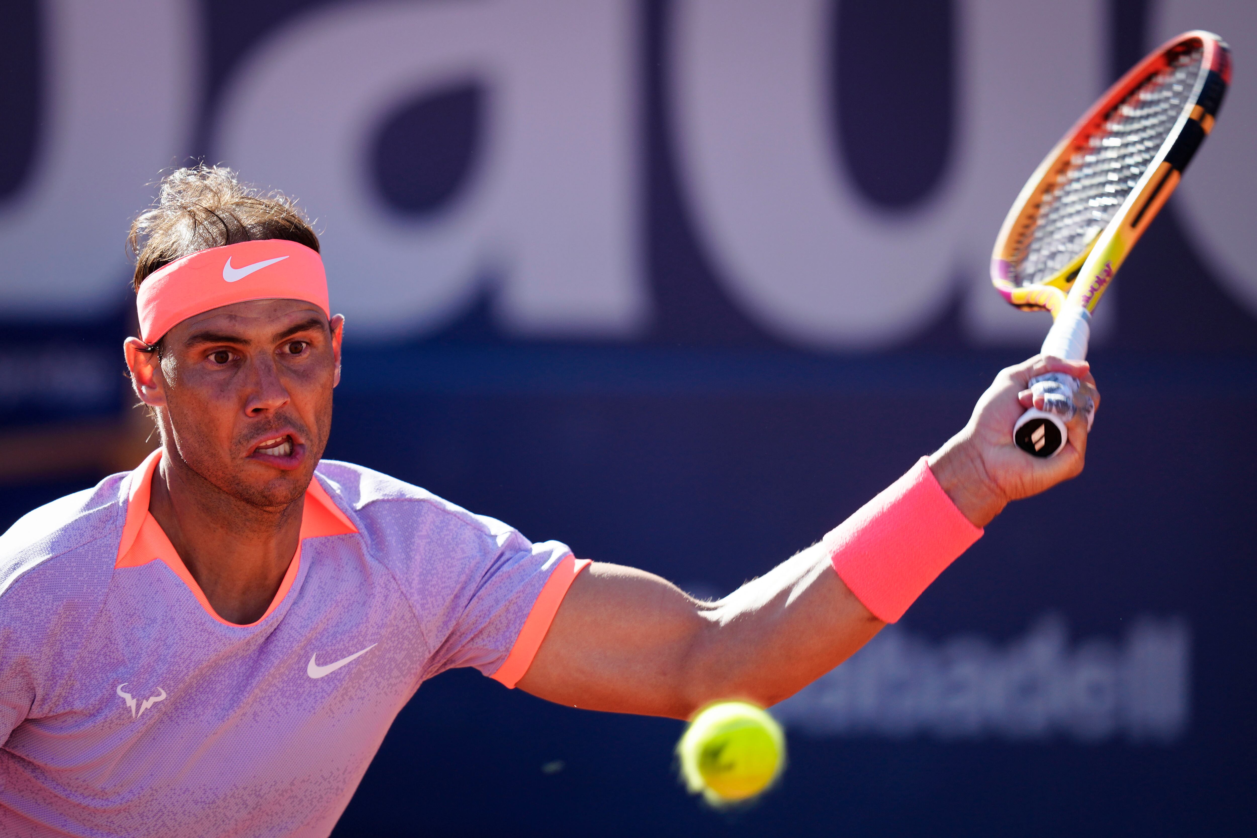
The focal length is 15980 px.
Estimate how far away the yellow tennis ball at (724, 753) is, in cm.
1249.0
